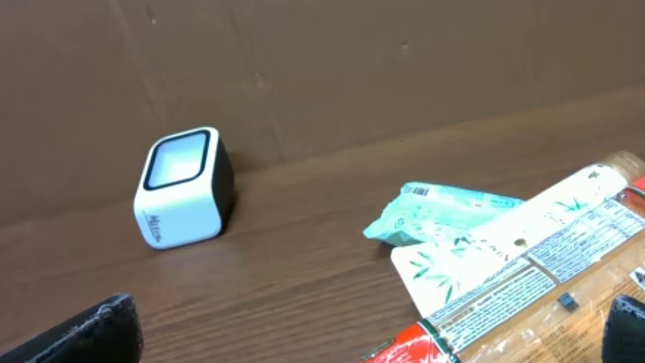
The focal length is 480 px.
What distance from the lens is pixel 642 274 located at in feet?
0.856

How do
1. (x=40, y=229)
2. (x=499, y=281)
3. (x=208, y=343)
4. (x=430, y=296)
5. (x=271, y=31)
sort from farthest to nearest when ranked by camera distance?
1. (x=40, y=229)
2. (x=271, y=31)
3. (x=208, y=343)
4. (x=430, y=296)
5. (x=499, y=281)

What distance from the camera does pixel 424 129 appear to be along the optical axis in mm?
619

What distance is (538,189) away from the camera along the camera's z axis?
16.74 inches

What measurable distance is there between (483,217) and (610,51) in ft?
1.104

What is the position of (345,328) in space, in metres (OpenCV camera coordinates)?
(0.019, 0.107, 0.357)

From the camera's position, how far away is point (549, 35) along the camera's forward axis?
1.783ft

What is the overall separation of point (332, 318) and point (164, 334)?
5.84 inches

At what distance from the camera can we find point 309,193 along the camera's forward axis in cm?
55.9

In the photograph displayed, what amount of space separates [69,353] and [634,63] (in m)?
0.657

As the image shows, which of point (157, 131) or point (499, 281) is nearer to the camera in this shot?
point (499, 281)

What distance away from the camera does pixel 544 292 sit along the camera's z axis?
0.265 meters

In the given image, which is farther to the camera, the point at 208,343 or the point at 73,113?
the point at 73,113

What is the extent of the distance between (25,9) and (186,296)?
1.390 feet

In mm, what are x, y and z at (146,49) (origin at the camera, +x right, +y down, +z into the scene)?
(-219, -168, 611)

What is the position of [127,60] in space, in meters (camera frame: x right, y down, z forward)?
(-0.245, -0.155, 0.621)

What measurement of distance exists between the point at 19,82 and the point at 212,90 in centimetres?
25.5

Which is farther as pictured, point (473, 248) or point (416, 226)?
point (416, 226)

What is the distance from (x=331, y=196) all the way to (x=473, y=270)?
0.789 feet

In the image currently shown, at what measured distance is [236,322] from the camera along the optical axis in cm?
40.4

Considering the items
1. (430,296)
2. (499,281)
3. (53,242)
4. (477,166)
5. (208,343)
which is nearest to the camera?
(499,281)

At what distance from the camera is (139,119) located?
0.660 metres

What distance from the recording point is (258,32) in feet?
1.917
